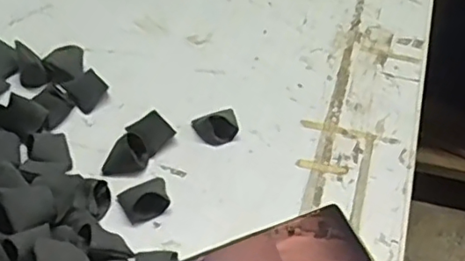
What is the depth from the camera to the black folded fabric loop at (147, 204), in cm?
53.0
